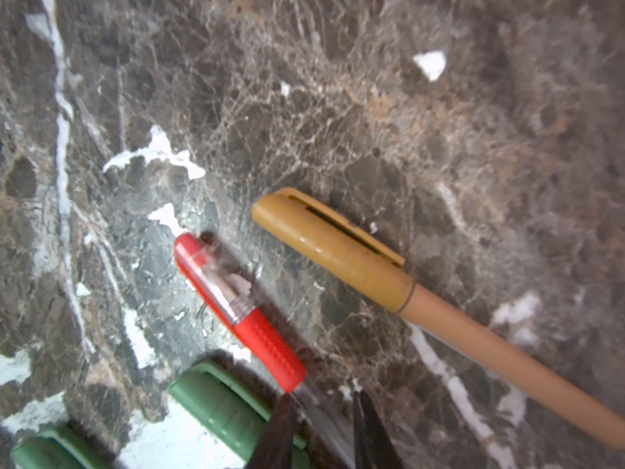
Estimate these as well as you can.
depth from camera for the point at x=152, y=305
(Unit: m) Answer in JSON. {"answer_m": 0.111}
What's the camera depth reading for the tan capped pen seen at x=331, y=243 (m)? Answer in JSON. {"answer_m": 0.083}
From the tan capped pen seen at x=331, y=243, how far is the red pen seen at x=266, y=345 (m)? Answer in JSON. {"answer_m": 0.043}
whether the point at x=101, y=431 is farther from the viewer than the red pen seen at x=266, y=345
Answer in JSON. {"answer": true}
What's the distance from my viewpoint to the point at x=426, y=280 (m)? Answer in JSON. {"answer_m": 0.093}
Need to know the nearer one: the point at x=580, y=42 or the point at x=93, y=224. Answer in JSON. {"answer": "point at x=580, y=42"}
